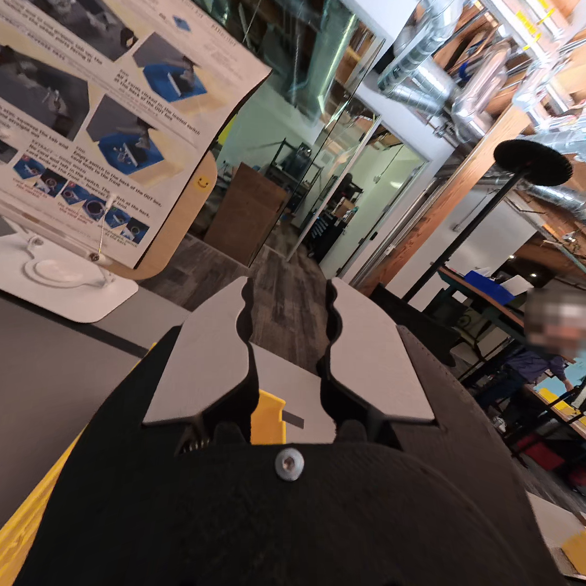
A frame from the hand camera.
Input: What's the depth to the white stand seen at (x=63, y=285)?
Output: 43.1 cm.
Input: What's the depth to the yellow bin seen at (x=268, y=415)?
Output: 38.5 cm.
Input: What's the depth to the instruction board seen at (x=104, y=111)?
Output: 33.2 cm.
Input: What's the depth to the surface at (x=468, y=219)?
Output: 454.6 cm.
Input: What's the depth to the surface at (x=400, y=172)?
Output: 404.0 cm.
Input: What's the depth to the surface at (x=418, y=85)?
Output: 268.0 cm.
